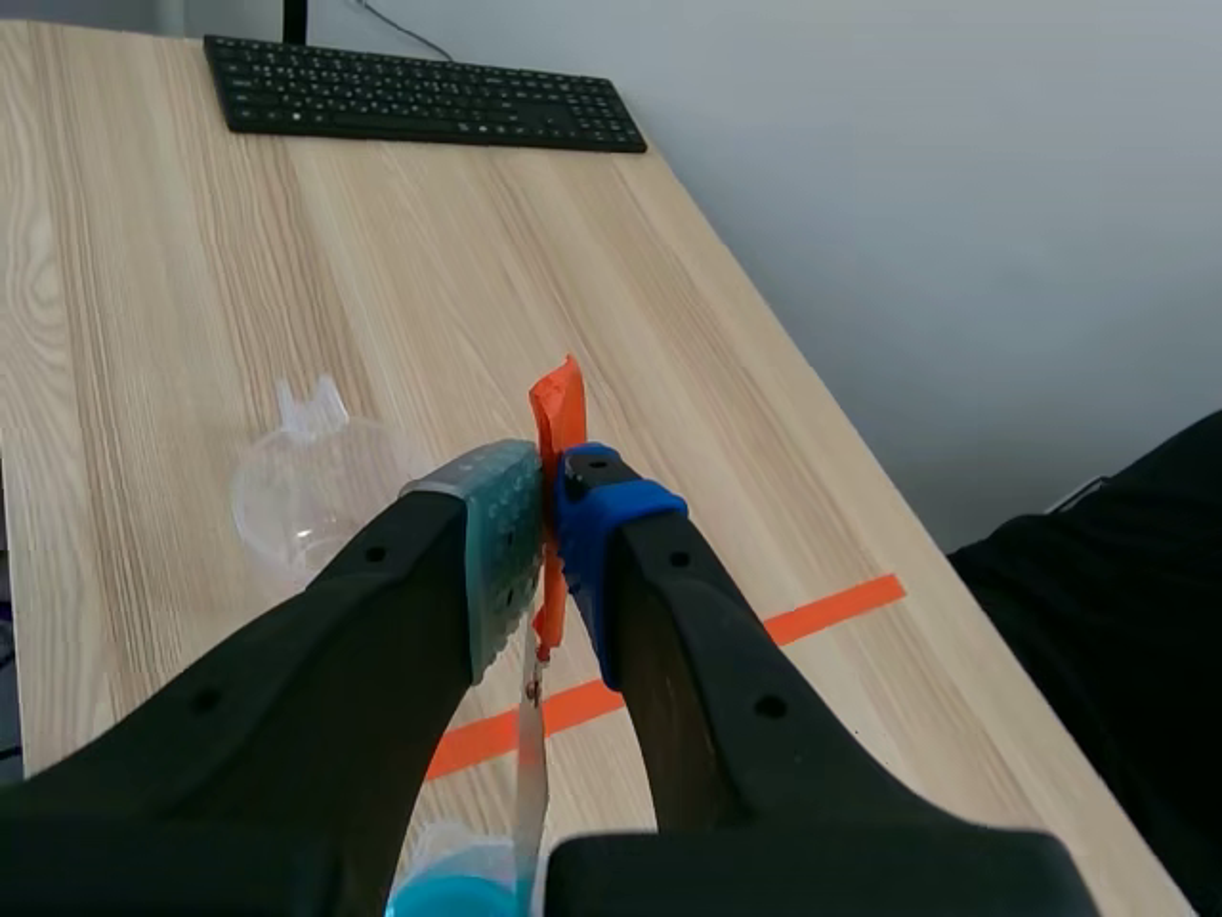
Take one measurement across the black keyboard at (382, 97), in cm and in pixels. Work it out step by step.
True size ≈ 40.5 cm
Endpoints: (216, 82), (633, 120)
Size in the image = √((633 − 216)² + (120 − 82)²) = 419 px
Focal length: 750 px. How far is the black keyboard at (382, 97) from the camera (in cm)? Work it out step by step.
Depth = focal length × true size / size in the image = 750 × 40.5 / 419 = 72.5 cm
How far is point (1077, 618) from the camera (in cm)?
74.1
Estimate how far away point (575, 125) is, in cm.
77.2
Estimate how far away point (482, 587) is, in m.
0.11
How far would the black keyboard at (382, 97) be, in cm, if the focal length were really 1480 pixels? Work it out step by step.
Depth = focal length × true size / size in the image = 1480 × 40.5 / 419 = 143.1 cm
